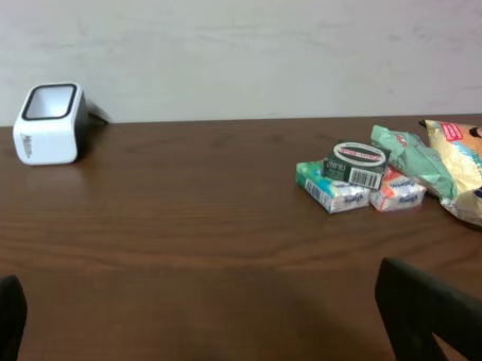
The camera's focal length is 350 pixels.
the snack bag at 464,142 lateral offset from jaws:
Right: 32 cm.
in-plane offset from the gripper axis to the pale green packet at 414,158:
Right: 26 cm and down: 8 cm.
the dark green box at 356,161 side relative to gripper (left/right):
Right.
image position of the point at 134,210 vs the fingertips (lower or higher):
Higher.
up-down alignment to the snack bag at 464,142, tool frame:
Down: 6 cm.
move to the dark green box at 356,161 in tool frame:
Right: 18 cm, down: 7 cm and forward: 27 cm.
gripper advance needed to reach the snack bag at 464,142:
31 cm.
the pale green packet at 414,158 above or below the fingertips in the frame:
Above.
